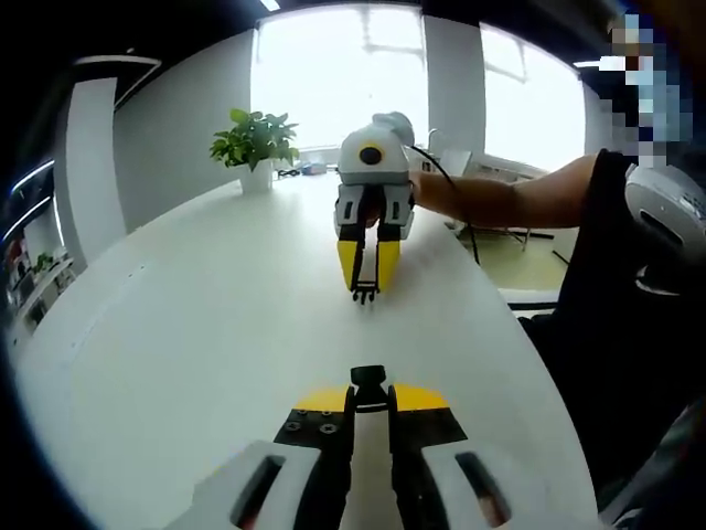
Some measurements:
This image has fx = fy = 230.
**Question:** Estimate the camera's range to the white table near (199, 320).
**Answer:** 20.1 cm

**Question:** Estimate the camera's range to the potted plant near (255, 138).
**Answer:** 67.7 cm

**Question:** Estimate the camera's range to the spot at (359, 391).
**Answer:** 11.5 cm

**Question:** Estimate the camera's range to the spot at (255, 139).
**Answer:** 67.8 cm

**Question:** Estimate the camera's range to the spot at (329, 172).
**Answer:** 114.0 cm

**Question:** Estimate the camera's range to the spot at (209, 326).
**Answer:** 19.5 cm

